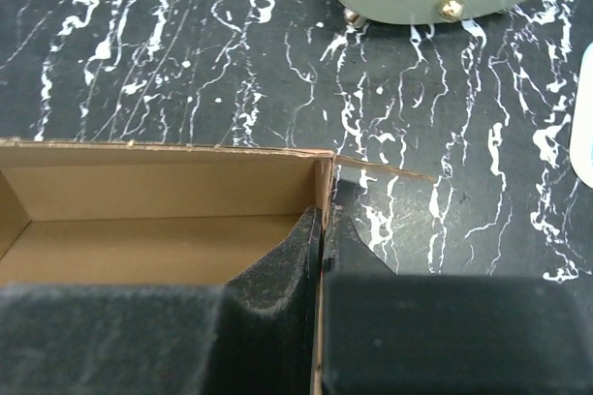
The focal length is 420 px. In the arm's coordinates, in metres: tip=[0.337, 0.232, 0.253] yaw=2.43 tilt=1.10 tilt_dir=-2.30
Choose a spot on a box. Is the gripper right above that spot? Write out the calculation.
Box: at (84, 213)
Going straight down, the gripper lands at: (328, 245)
Gap right in the picture ≈ -0.186 m
Gap up in the picture ≈ 0.023 m
Picture right, in the arm's axes = (cos(yaw), sin(yaw)) = (cos(2.43), sin(2.43)) = (-0.757, 0.653)
Picture up, in the arm's axes = (-sin(yaw), cos(yaw)) = (-0.653, -0.757)
Move = gap right · picture right + gap up · picture up = -0.186 · (-0.757, 0.653) + 0.023 · (-0.653, -0.757) = (0.126, -0.139) m
Target = tip + move = (0.337, 0.232) + (0.126, -0.139) = (0.463, 0.093) m
Length of the move = √(0.126² + (-0.139)²) = 0.188 m
Lined up (within 0.02 m)? 0.188 ≥ 0.02, so no
